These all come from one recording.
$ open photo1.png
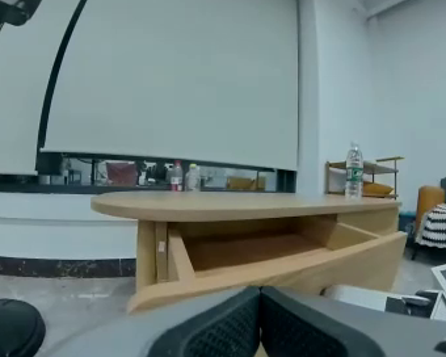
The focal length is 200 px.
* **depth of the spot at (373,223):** 0.46 metres.
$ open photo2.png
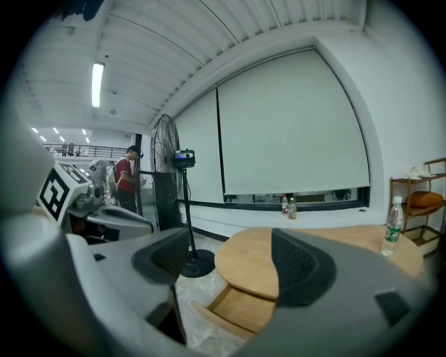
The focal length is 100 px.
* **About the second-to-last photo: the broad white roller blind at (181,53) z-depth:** 1.23 metres.
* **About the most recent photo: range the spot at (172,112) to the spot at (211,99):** 1.21 metres.
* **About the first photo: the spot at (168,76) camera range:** 1.20 metres.
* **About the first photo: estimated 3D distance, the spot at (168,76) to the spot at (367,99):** 1.89 metres.
